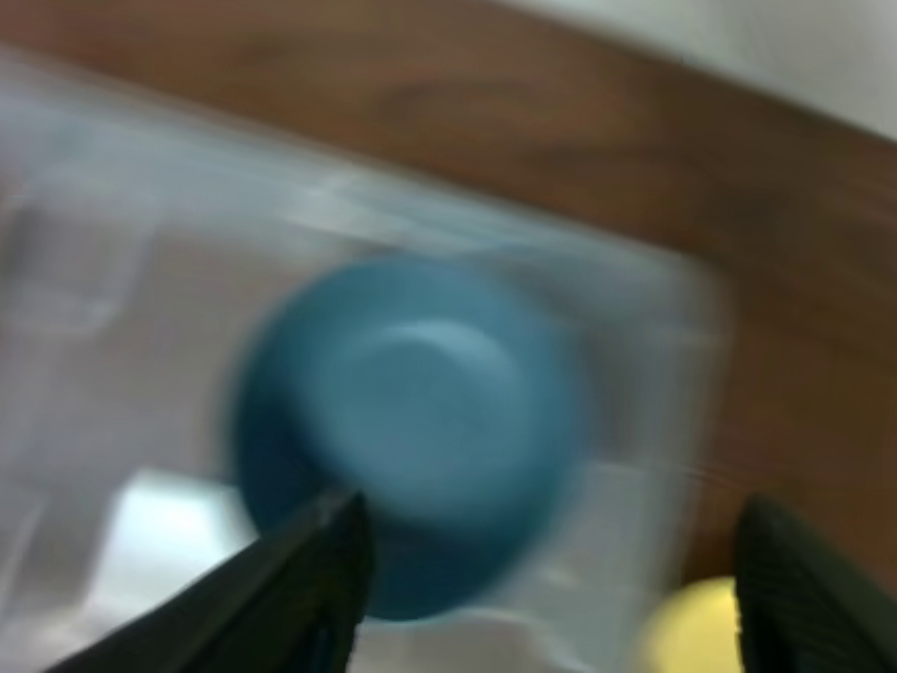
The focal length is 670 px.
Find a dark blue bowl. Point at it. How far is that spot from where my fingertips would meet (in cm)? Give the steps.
Where the fingertips would meet: pixel (541, 545), depth ~ 9.5 cm
Dark blue bowl: pixel (414, 402), depth ~ 37.1 cm
Ahead = object depth - fingertip depth = 37.1 - 9.5 = 27.6 cm
Right of the fingertips ~ -7.1 cm
Down from the fingertips ~ 2.2 cm
Total distance = sqrt(ahead**2 + right**2 + down**2) = sqrt(27.6**2 + (-7.1)**2 + 2.2**2) = 28.6 cm
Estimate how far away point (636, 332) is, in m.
0.422
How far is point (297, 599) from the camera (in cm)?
7.0
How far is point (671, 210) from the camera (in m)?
0.439
